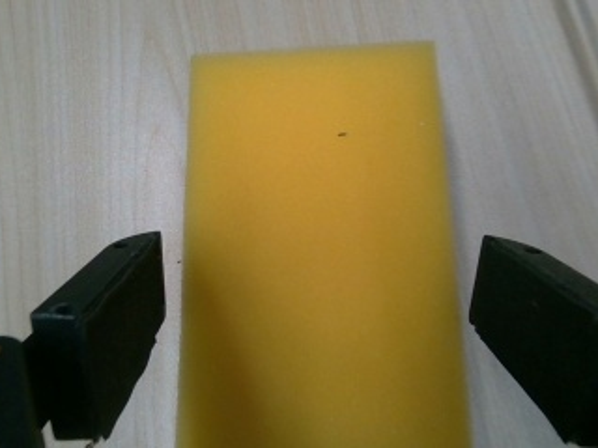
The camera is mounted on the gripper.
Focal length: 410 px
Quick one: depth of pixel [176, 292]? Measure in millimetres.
132 millimetres.
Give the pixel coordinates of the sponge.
[316, 232]
